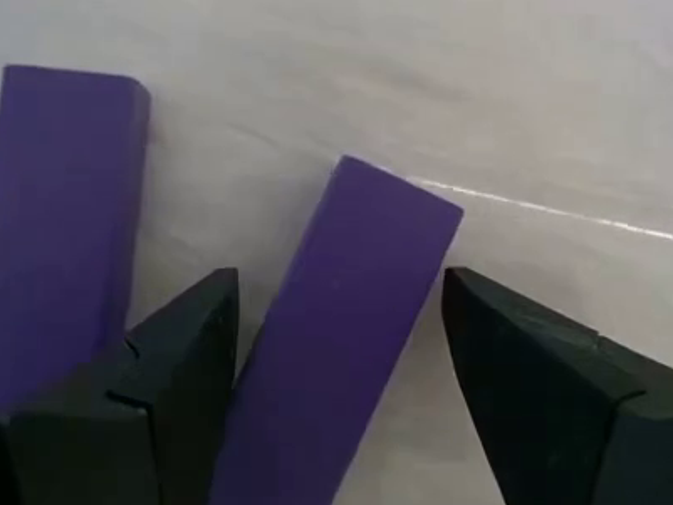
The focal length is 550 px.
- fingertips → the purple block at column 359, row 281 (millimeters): 14
